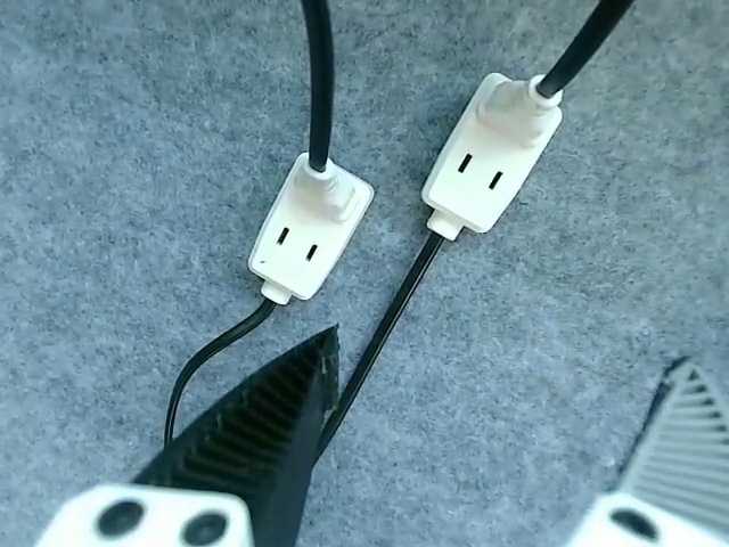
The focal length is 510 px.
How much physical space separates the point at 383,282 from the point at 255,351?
0.194ft

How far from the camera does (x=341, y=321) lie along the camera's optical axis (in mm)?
201

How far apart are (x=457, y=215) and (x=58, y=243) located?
0.514ft

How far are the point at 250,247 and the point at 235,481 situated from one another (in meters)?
0.126

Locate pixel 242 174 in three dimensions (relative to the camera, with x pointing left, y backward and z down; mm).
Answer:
(46, -196, -38)

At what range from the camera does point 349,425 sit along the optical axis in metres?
0.208

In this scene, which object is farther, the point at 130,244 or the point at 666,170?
the point at 130,244

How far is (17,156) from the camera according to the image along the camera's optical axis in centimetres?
20.1

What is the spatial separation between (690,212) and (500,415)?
0.332 ft

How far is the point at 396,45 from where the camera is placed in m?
0.183

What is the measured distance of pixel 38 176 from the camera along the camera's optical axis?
0.662 feet

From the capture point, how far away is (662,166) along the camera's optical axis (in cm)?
18.2

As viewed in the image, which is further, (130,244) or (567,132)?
(130,244)

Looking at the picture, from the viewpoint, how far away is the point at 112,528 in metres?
0.070

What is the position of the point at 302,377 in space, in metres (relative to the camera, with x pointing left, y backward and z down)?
(0.014, -0.113, 0.022)

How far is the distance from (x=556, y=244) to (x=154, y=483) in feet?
0.513

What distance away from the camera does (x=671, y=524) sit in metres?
0.068

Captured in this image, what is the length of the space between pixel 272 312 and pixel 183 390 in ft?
0.167

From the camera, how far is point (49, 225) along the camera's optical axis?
20.5 cm

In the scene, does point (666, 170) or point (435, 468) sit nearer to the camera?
point (666, 170)

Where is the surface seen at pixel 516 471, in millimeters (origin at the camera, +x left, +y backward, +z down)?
(-61, -205, 78)
